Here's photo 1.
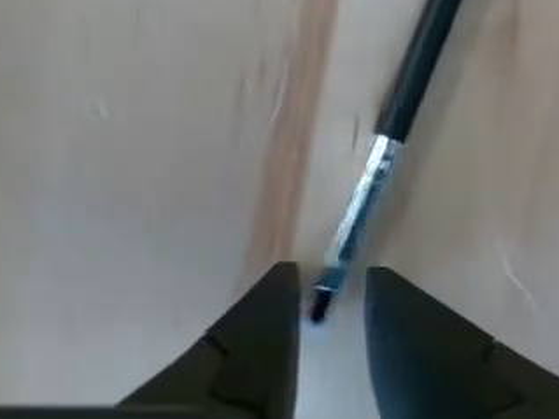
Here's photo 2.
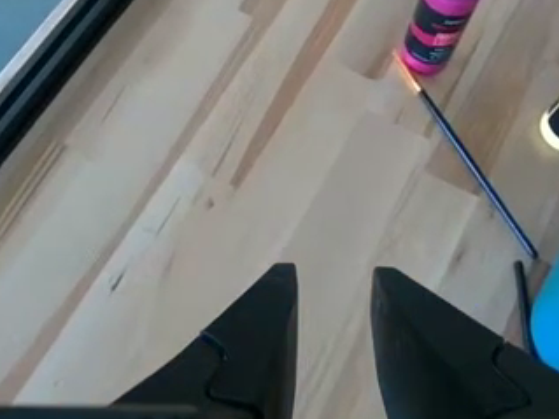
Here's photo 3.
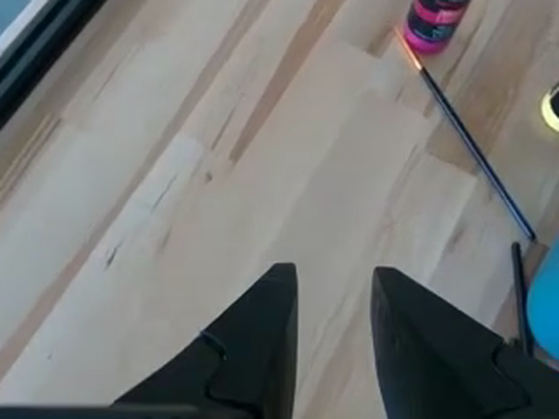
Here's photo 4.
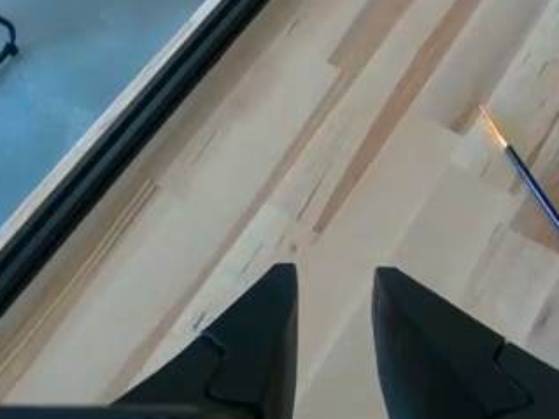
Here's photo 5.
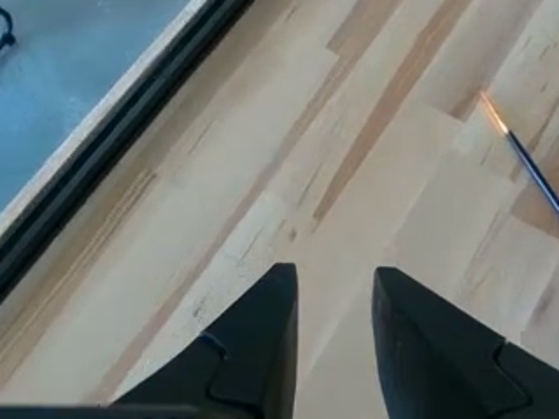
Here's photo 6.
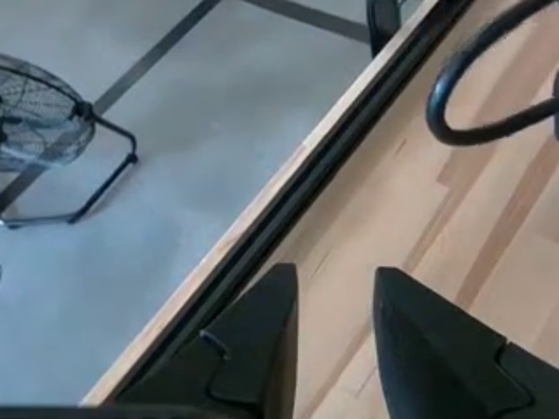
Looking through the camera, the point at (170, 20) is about 207.6 cm away.
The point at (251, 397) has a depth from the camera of 6.0 cm.
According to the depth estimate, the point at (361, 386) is 35.9 cm from the camera.
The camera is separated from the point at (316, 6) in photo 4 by 43.5 cm.
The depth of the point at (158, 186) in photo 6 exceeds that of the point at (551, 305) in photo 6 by 129.0 cm.
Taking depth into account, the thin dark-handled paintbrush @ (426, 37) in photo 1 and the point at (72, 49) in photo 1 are 5.9 cm apart.
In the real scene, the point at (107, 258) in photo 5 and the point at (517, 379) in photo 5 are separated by 32.7 cm, point to point.
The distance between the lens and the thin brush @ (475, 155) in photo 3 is 35.3 cm.
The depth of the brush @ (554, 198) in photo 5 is 34.9 cm.
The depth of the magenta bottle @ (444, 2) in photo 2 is 31.7 cm.
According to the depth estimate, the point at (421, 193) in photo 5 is 36.1 cm from the camera.
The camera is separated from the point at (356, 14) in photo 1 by 9.6 cm.
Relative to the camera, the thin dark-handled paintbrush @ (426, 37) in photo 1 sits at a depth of 9.5 cm.
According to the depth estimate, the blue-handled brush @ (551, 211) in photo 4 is 35.2 cm from the camera.
